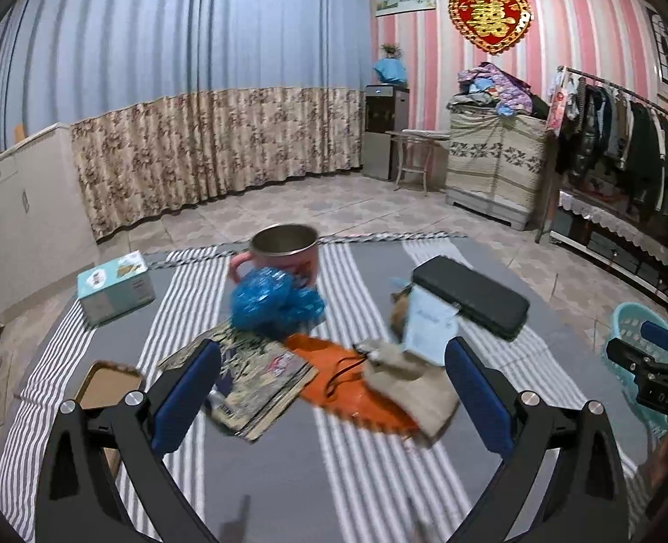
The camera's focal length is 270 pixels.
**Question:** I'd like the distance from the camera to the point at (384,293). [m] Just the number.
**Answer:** 0.33

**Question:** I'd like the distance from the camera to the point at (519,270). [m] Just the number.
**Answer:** 1.27

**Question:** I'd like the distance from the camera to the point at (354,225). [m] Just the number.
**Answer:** 1.72

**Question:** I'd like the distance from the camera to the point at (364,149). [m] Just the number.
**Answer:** 2.79

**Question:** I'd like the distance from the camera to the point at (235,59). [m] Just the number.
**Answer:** 1.67

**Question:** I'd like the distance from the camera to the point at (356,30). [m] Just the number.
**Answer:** 2.13

